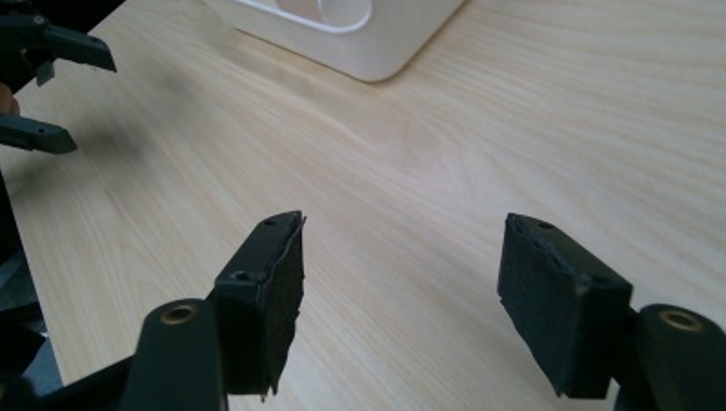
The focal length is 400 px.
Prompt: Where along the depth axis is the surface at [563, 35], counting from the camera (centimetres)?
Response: about 23.0 centimetres

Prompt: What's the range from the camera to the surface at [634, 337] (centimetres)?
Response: about 6.5 centimetres

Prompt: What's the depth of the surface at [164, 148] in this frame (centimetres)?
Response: about 31.6 centimetres

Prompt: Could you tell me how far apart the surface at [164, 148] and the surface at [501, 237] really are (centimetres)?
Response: about 26.6 centimetres

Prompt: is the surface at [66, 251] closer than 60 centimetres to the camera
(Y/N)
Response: Y

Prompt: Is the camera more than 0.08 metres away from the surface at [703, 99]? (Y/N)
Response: Y

